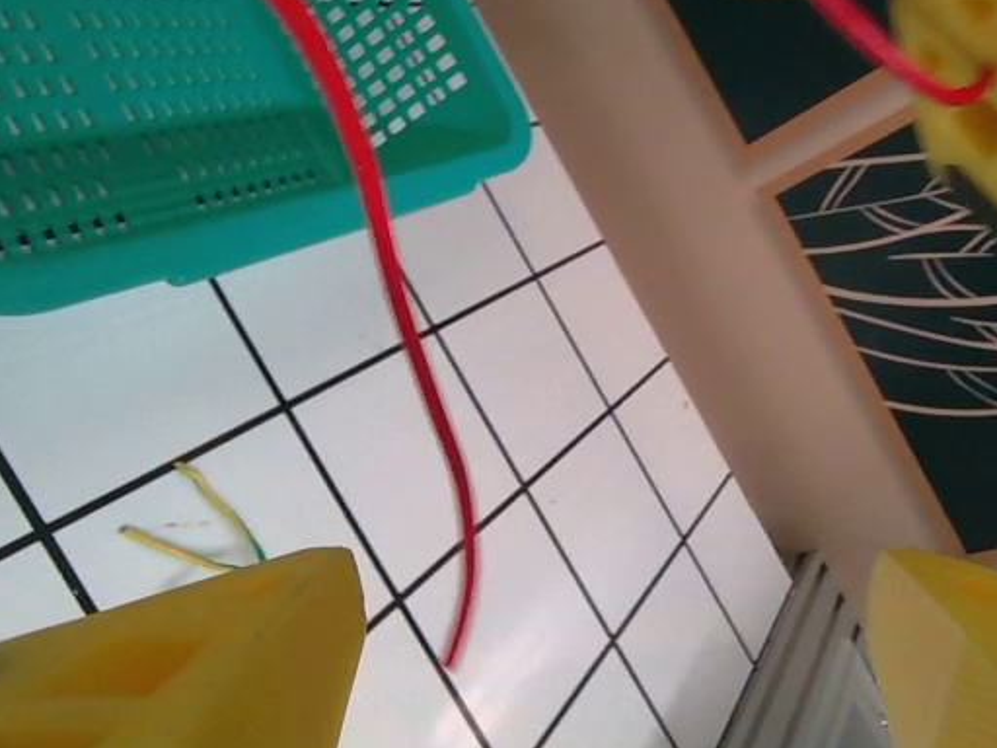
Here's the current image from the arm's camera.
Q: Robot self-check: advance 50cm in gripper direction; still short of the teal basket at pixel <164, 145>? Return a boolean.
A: false
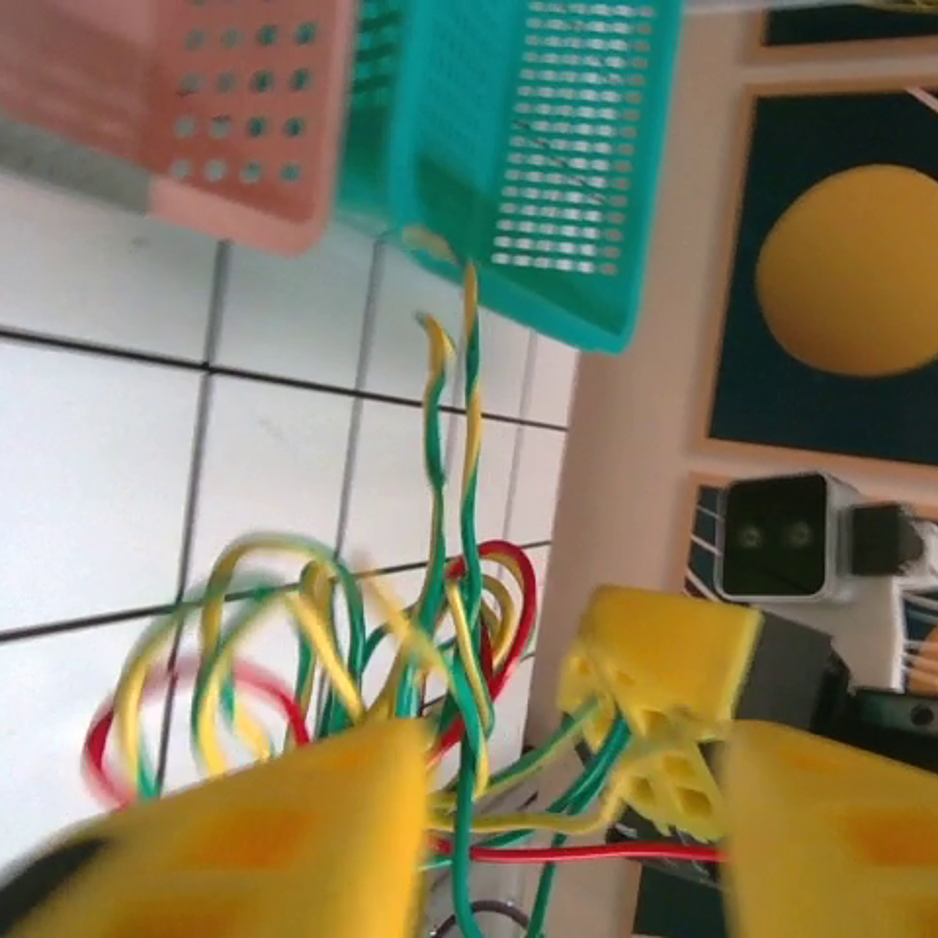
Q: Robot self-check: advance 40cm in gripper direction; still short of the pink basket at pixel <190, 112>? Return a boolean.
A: false
